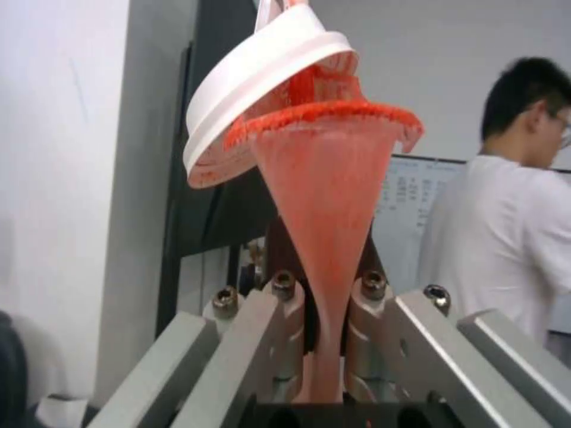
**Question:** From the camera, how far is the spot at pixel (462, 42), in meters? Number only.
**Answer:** 2.637

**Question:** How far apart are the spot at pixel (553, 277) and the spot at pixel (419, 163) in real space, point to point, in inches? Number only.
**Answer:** 68.1

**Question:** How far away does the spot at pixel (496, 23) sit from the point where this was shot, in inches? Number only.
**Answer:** 102.0

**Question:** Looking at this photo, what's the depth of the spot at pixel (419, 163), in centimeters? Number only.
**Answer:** 223.4

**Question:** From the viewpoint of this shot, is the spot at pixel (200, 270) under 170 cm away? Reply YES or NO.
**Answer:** YES.

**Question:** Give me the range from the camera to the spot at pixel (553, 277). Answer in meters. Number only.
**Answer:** 0.613

